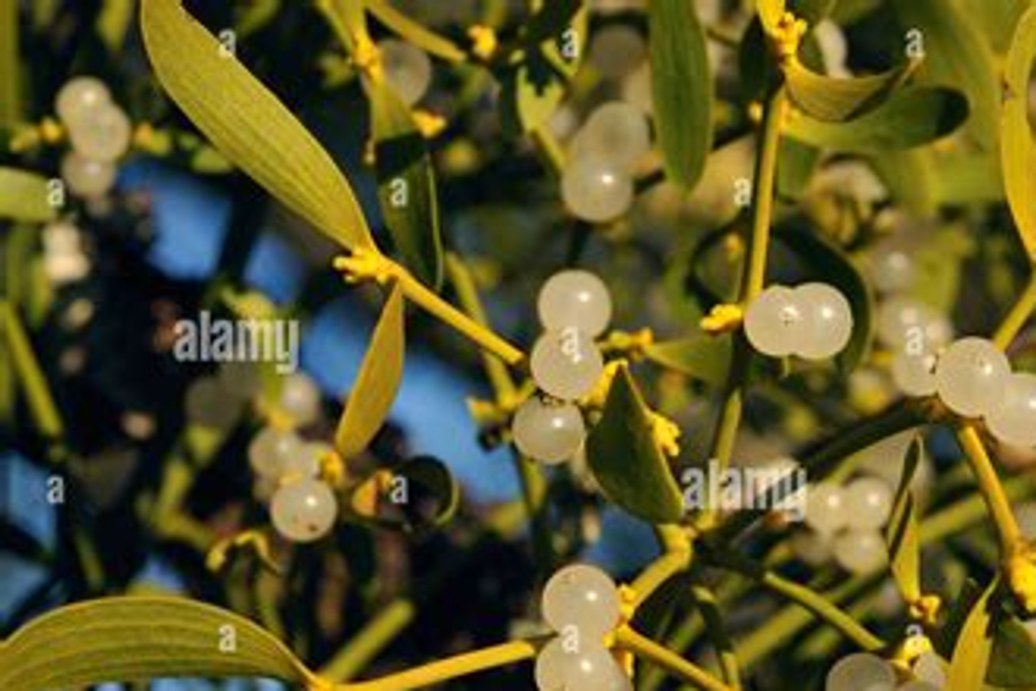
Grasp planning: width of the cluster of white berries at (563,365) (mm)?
12mm
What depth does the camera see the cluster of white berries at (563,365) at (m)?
0.506m
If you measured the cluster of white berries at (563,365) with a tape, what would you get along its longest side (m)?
0.032m
